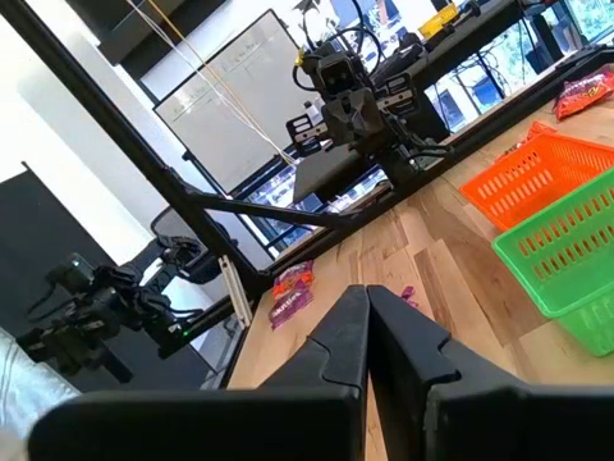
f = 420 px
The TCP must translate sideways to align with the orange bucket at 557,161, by 9.0 inches right.
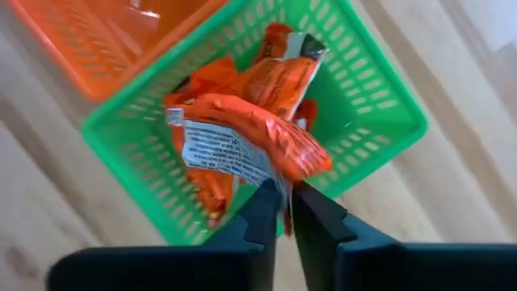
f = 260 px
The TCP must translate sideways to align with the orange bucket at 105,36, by 4.9 inches left.
